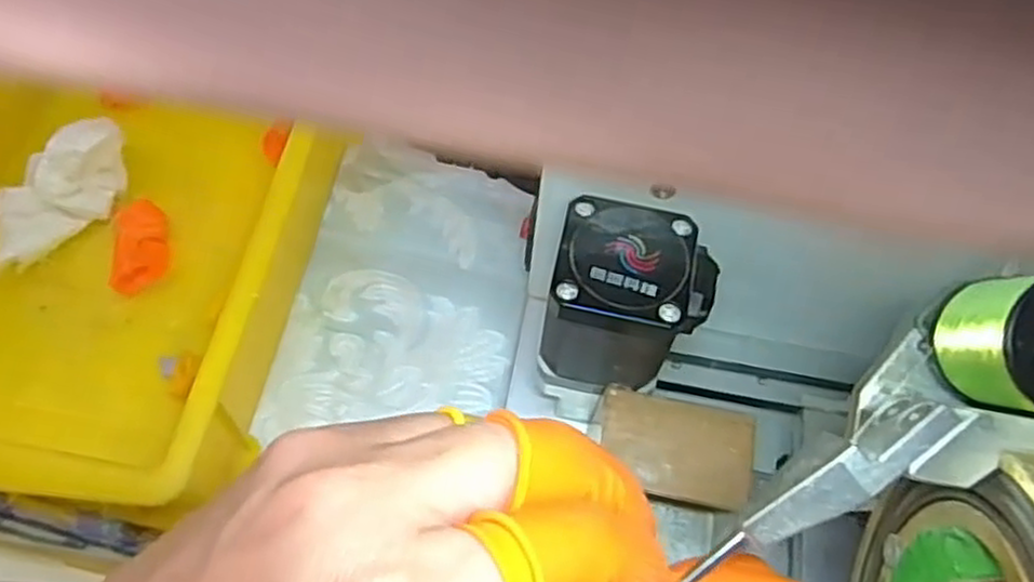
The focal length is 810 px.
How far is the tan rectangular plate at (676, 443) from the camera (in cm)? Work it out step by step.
Opposite edges: (598, 433), (753, 466)
Actual size ≈ 5.2 cm
Apparent size = √((753 − 598)² + (466 − 433)²) = 158 px
Depth = focal length × actual size / apparent size = 810 × 5.2 / 158 = 26.7 cm
